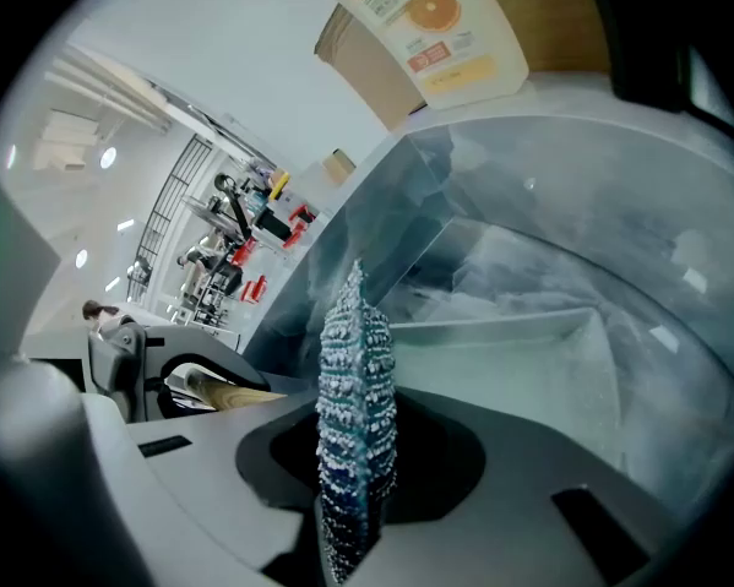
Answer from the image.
1. how far is it pixel [500, 286] to pixel [344, 162]
Answer in cm. No need to be exact. Leave out the unit.
76
2. What's the camera depth reading for pixel [500, 286] (cm)? No need to be exact. Leave out the unit.
16
3. How far is it from pixel [289, 166] over to pixel [507, 284] (cm)? No need to be exact. Leave out the unit.
165
4. At what distance from the camera does pixel [395, 249] appear (cm)? No need to be exact. Leave out the unit.
23
5. How far is pixel [344, 162] from me, looking through this camera (cm)? No need to be exact. Leave out the unit.
66
6. Is the gap between the camera and pixel [507, 284] smaller than 9.3 centimeters?
no
7. Please tell me the depth of pixel [288, 332] as seen from the camera. Answer in cm. No need to be exact. Leave out the unit.
21
